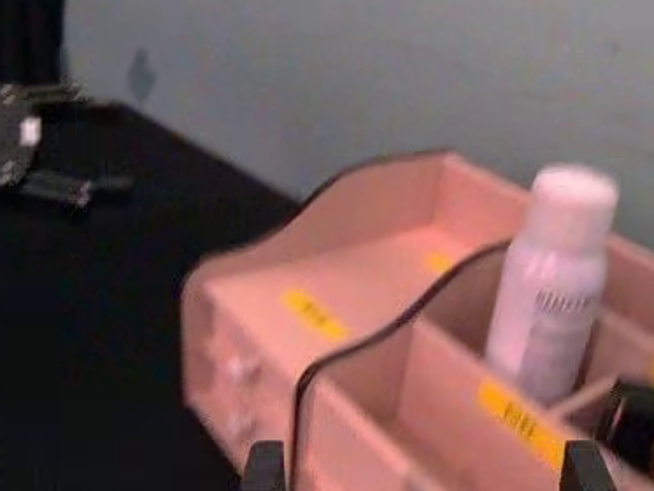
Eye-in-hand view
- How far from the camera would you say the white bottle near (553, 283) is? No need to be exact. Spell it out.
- two hundred seventy-seven millimetres
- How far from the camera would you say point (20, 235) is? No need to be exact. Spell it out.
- five hundred ninety-five millimetres
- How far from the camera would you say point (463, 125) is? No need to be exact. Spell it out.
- five hundred twenty-seven millimetres
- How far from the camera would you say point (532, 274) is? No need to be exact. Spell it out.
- two hundred eighty-two millimetres
